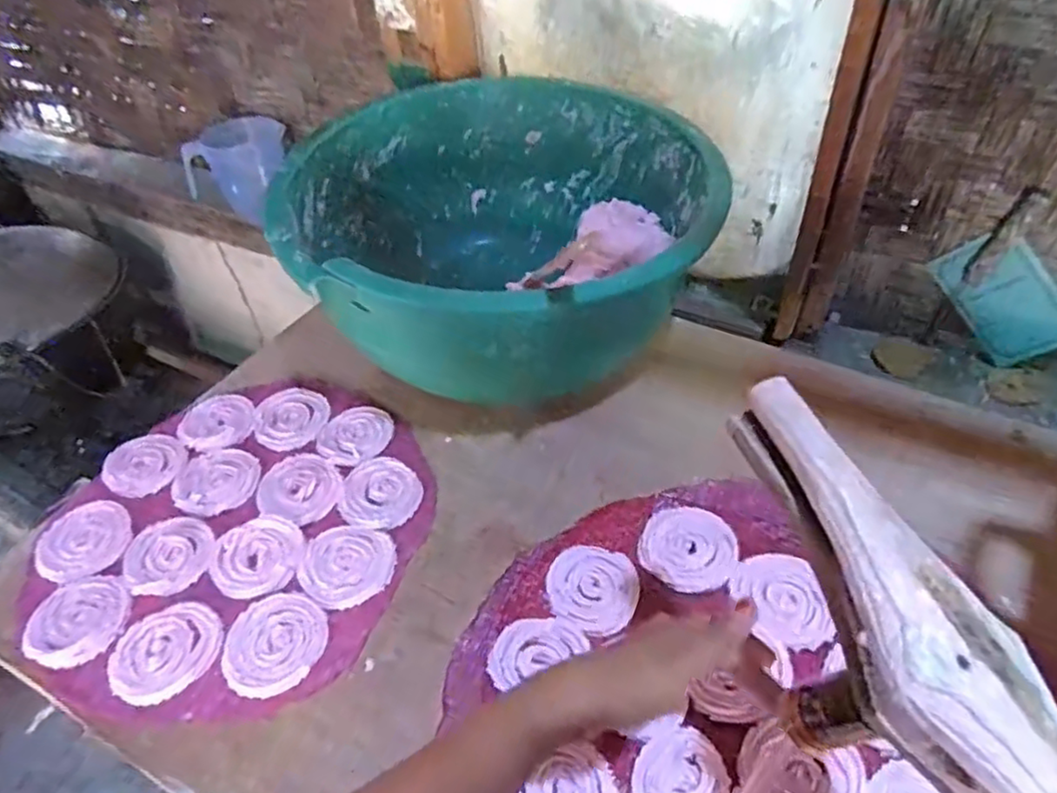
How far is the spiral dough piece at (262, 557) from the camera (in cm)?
58.0
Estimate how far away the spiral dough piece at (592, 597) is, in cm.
54.4
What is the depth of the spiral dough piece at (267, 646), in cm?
52.7
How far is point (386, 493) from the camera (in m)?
0.621
